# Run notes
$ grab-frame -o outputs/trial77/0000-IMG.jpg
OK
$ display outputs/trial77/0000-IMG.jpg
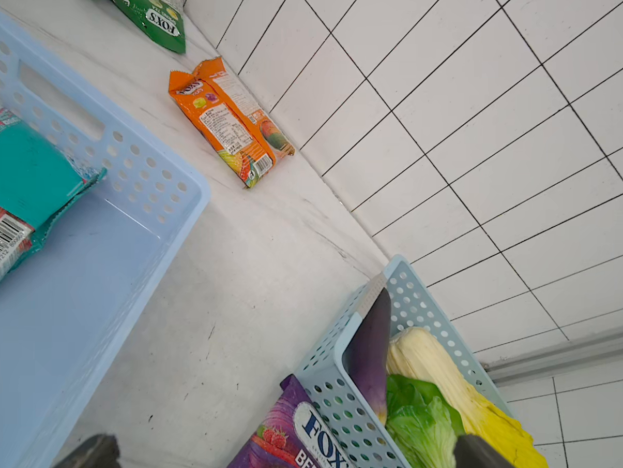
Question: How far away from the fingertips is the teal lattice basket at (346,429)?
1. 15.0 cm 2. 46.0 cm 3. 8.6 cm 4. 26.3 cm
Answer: 4

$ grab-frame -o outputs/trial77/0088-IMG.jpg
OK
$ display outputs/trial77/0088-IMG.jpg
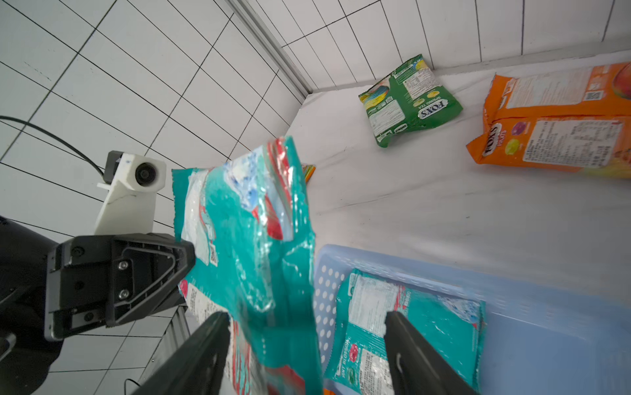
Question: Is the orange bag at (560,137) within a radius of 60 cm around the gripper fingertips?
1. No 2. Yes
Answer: 2

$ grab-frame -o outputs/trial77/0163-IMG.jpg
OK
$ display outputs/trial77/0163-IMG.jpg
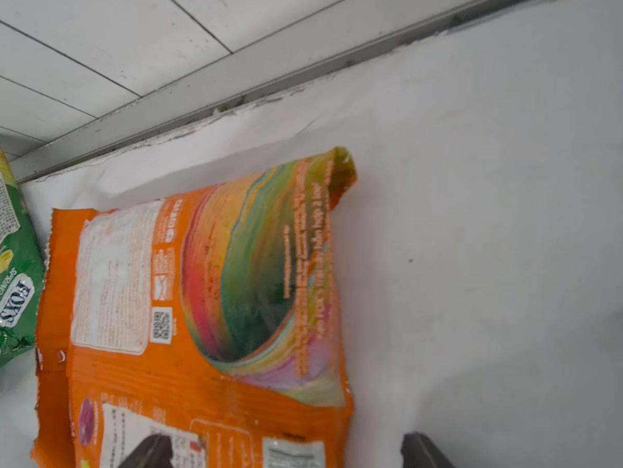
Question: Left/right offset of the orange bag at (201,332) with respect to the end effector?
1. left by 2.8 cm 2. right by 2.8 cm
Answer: 1

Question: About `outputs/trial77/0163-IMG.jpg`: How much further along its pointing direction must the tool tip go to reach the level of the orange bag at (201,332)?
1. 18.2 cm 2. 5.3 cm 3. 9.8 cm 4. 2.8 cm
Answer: 4

